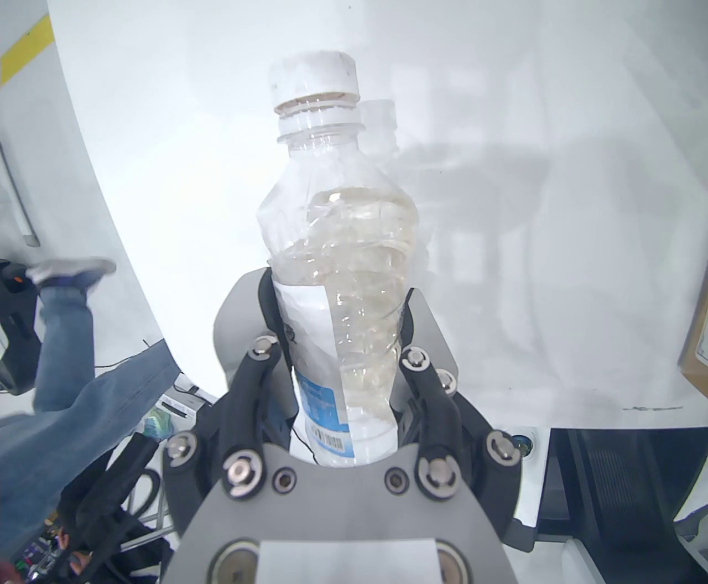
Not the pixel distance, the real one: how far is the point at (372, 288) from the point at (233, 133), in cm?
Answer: 12.0 cm.
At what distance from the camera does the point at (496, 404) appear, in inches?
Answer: 6.8 in.
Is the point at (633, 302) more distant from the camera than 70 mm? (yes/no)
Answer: Yes.
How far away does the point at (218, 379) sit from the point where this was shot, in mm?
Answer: 223 mm.
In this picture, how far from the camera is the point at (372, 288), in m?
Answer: 0.099 m.
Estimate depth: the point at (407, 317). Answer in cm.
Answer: 11.5 cm.
